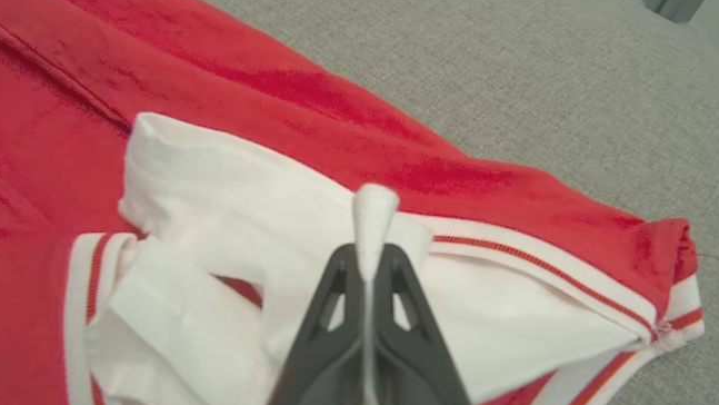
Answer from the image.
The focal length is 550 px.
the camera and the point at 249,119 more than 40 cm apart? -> no
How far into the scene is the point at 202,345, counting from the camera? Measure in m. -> 0.130 m.
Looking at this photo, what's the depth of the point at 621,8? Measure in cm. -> It's roughly 32.9 cm from the lens.
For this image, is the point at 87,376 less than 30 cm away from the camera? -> yes
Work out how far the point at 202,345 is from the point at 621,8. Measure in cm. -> roughly 31.6 cm
